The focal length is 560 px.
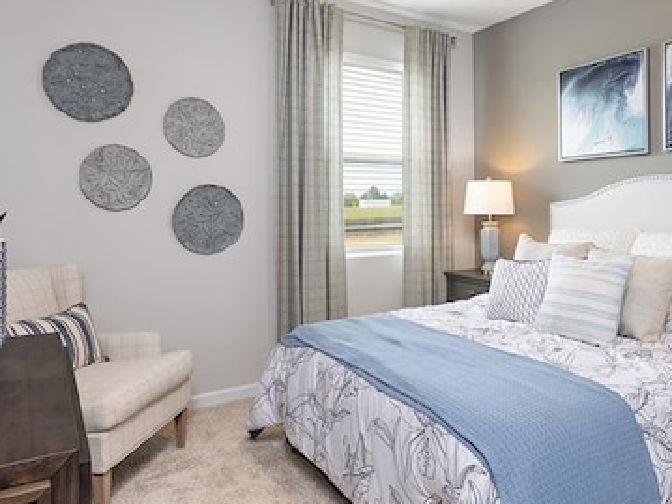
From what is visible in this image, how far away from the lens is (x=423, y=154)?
14.0ft

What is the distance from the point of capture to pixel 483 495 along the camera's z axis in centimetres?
134

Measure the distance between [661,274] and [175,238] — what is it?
8.79 ft

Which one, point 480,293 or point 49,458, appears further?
point 480,293

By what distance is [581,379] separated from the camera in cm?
172

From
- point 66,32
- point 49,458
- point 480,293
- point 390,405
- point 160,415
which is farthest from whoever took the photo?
point 480,293

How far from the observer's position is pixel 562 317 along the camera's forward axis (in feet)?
7.72

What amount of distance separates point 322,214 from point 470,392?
2285 mm

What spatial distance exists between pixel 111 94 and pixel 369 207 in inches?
71.6

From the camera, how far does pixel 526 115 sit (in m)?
4.10

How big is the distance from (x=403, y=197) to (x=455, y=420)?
114 inches

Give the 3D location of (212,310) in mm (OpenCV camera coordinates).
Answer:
(-762, 370, 3642)

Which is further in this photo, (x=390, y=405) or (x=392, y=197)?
(x=392, y=197)

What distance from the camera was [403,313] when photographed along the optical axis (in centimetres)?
299

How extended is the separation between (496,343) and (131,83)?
8.23ft

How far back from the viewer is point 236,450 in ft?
9.48

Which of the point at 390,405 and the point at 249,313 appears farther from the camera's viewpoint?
the point at 249,313

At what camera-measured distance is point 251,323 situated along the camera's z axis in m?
3.76

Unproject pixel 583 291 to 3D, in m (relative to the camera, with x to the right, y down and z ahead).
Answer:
(1.08, 0.17, 2.33)

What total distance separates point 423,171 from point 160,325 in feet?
7.09

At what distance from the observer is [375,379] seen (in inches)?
79.1

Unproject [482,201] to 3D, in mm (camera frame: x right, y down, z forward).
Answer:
(1079, -370, 4012)

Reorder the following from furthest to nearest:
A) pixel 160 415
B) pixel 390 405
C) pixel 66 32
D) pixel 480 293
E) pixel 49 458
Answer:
pixel 480 293 > pixel 66 32 > pixel 160 415 > pixel 390 405 > pixel 49 458
